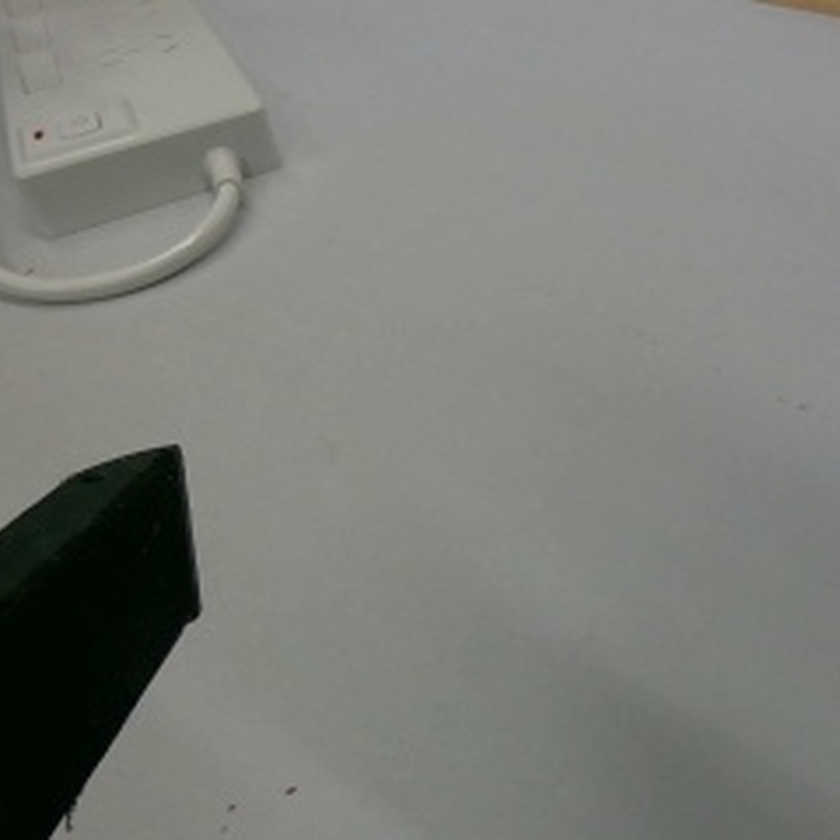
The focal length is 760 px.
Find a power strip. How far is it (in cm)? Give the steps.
Pixel: (124, 89)
Endpoints: (6, 124), (227, 56)
Span in the image = √((227 - 6)² + (124 - 56)²) = 231 px
Physical span ≈ 8.2 cm
Distance from the camera = focal length · physical span / span in the image = 760 · 8.2 / 231 = 27.0 cm
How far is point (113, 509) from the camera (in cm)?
7.9
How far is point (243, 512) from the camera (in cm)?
17.8
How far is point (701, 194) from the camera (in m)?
0.250
